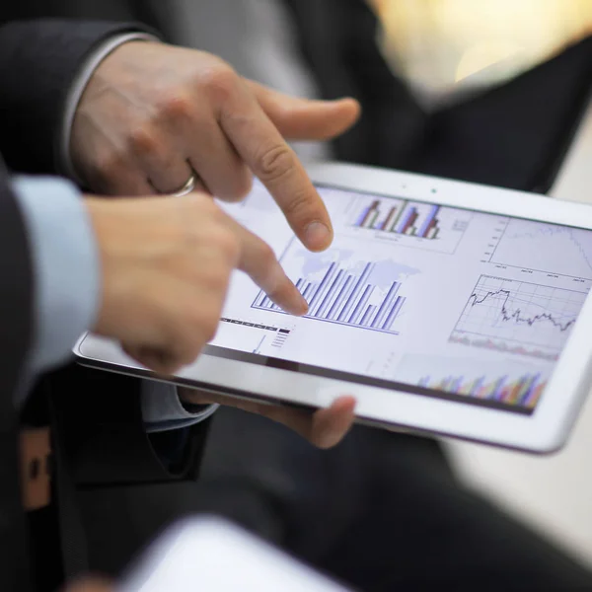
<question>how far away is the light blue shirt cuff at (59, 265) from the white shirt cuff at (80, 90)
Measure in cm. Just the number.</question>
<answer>22.4</answer>
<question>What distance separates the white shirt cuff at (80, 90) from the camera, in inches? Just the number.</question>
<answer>26.7</answer>
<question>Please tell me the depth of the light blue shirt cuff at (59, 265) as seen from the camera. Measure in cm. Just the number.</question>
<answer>47.8</answer>
